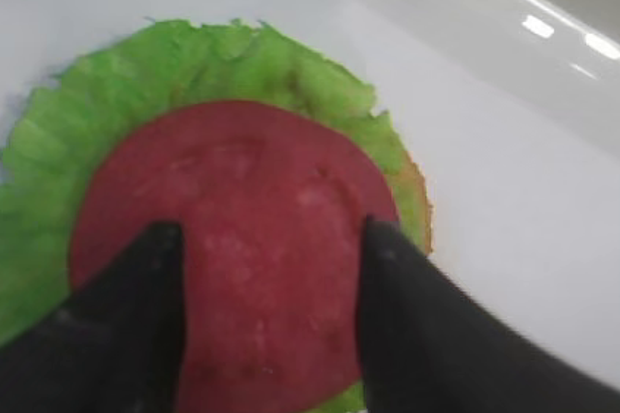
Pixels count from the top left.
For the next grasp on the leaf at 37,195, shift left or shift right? left
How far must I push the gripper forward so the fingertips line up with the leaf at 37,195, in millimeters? 60
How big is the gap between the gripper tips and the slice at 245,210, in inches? 1.7
